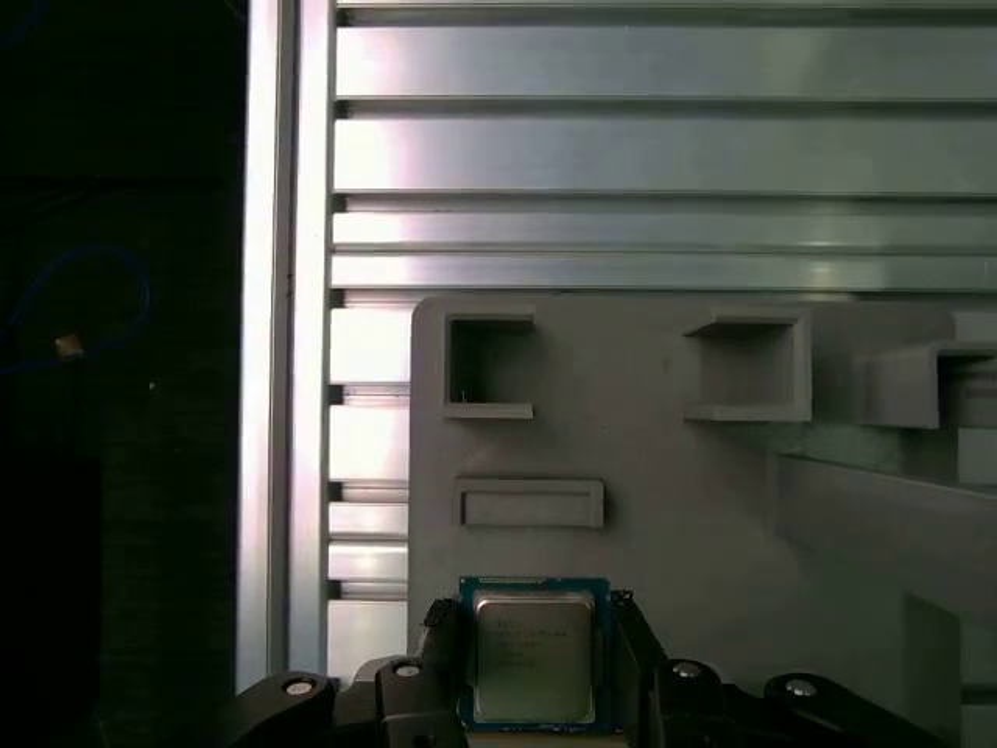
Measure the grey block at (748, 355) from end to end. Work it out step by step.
Physical span ≈ 3.8 cm
Endpoints: (748, 307), (748, 419)
Span in pixels = 419 − 307 = 112 px
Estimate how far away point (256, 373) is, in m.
0.25
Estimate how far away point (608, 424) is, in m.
0.24
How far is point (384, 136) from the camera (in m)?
0.26
